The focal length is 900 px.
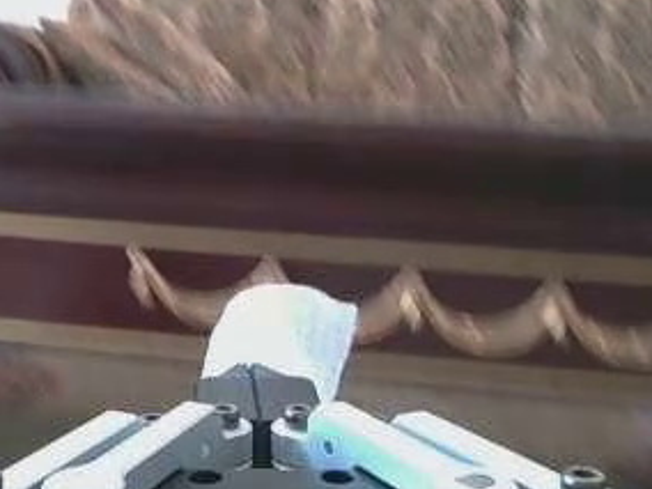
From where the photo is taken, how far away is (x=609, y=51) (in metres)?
2.36

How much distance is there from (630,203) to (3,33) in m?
1.60

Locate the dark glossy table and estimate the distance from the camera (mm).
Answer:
(239,214), 706 mm

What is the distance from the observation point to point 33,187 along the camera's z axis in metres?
0.71

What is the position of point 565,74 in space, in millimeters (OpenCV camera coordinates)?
(607, -438, 2373)

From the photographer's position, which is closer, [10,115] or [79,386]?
[10,115]

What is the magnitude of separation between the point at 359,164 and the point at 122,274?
21.2 centimetres

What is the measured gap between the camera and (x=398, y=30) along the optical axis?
2.41 meters

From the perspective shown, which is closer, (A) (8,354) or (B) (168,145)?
(B) (168,145)

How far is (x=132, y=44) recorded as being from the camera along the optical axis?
6.591 ft

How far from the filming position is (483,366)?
725 millimetres

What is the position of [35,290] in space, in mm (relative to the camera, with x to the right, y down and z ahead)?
(-242, 39, 729)

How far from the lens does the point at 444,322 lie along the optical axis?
718 mm

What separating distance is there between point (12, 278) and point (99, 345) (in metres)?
0.09

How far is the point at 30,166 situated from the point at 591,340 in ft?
1.50

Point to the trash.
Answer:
[278, 334]

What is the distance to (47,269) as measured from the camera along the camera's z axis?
725 millimetres

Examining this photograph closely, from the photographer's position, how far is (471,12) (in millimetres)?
2416
